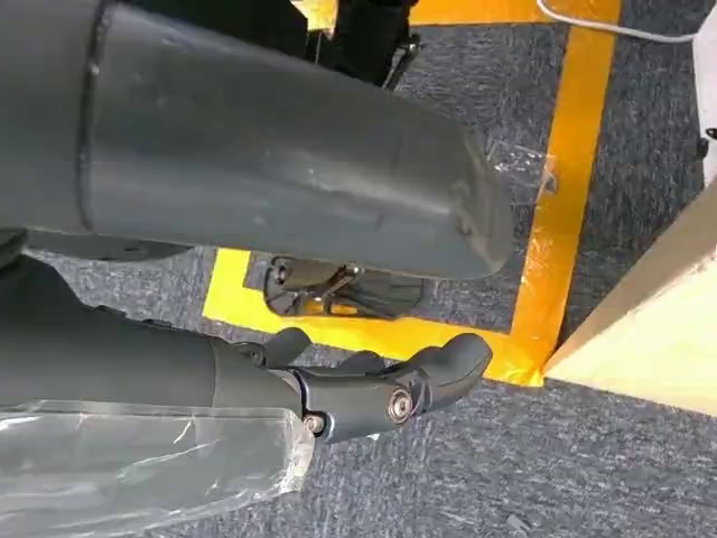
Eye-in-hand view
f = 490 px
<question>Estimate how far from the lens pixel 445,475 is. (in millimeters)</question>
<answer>The camera sees pixel 445,475 at a depth of 596 millimeters.</answer>
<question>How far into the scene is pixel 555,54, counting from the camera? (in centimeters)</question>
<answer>Along the camera's viewing axis, pixel 555,54 is 66.4 centimeters out.</answer>
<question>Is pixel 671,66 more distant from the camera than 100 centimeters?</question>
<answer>nope</answer>
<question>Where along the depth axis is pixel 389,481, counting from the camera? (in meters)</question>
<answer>The distance from the camera to pixel 389,481 is 0.615 meters.</answer>
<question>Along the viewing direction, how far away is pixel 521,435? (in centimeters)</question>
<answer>Pixel 521,435 is at a depth of 58.1 centimeters.</answer>
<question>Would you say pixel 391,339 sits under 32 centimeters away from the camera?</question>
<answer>nope</answer>
